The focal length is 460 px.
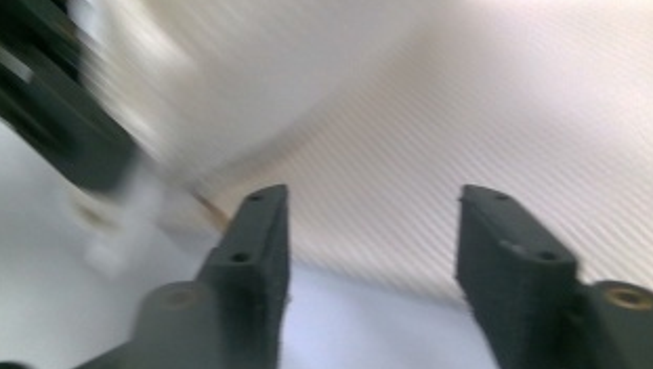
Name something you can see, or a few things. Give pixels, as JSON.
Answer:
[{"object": "blurred mesh", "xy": [574, 99]}]

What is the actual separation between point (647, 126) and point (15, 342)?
29.3cm

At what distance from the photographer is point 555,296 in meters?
0.073

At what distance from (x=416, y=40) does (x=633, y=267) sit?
163mm

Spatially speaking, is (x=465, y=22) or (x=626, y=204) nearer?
(x=626, y=204)

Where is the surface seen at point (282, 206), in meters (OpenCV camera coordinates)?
(-0.010, 0.005, 0.105)

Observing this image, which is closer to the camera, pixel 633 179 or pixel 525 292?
pixel 525 292

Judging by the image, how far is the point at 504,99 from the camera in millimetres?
225

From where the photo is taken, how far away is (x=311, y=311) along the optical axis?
17.8 centimetres

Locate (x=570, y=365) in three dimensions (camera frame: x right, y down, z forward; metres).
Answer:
(0.040, 0.030, 0.073)

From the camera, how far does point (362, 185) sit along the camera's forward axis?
0.690 ft

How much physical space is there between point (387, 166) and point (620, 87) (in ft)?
0.388

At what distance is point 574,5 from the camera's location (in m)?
0.258

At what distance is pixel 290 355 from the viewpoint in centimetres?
16.9

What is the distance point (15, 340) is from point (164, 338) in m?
0.188

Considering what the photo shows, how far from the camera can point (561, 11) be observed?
0.257 metres

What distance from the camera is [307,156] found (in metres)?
0.228

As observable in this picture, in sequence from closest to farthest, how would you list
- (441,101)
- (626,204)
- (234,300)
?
(234,300), (626,204), (441,101)
